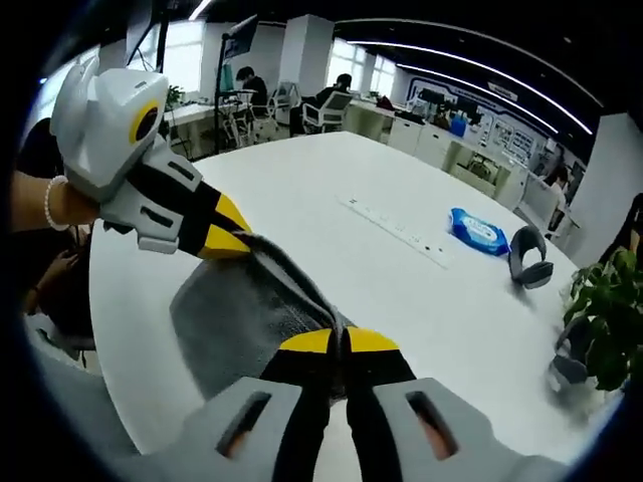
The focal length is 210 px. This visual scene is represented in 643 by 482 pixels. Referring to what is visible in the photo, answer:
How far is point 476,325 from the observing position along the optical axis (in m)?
0.27

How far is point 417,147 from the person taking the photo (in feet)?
7.65

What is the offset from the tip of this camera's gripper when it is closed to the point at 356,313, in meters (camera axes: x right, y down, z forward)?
(0.020, 0.052, 0.145)

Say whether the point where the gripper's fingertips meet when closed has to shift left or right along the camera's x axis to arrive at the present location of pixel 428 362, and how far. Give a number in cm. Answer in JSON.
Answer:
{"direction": "right", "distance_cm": 11.5}

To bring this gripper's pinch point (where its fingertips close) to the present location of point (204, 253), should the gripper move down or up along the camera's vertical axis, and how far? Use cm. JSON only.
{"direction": "up", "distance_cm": 4.0}

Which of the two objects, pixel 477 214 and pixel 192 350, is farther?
pixel 477 214

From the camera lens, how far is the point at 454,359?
0.734ft

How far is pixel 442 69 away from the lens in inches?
159.96

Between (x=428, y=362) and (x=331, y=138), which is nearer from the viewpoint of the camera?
(x=428, y=362)

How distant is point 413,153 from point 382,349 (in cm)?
274.3

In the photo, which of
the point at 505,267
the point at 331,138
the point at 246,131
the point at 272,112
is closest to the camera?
the point at 505,267

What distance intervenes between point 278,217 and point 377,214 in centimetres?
21.4

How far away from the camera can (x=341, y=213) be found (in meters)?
0.45

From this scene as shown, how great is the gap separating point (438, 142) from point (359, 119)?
1.44m

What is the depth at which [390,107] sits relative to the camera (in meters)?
3.07

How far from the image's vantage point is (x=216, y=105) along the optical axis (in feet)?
4.50

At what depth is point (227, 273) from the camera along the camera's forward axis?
18.3cm

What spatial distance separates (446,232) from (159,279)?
0.59 meters

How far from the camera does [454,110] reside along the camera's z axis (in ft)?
14.20

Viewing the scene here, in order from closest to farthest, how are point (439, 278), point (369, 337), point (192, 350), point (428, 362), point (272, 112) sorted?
point (369, 337) → point (192, 350) → point (428, 362) → point (439, 278) → point (272, 112)

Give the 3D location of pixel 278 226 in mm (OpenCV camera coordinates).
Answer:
(-101, -15, 387)

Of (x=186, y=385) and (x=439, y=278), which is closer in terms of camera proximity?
(x=186, y=385)

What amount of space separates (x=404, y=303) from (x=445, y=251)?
0.604 ft

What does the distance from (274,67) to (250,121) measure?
2575 mm

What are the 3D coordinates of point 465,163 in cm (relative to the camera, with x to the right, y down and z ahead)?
(298.1, -160.7, 390.8)

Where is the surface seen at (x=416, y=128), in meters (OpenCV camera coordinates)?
(1.026, -1.313, 2.236)

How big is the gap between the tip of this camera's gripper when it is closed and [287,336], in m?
0.05
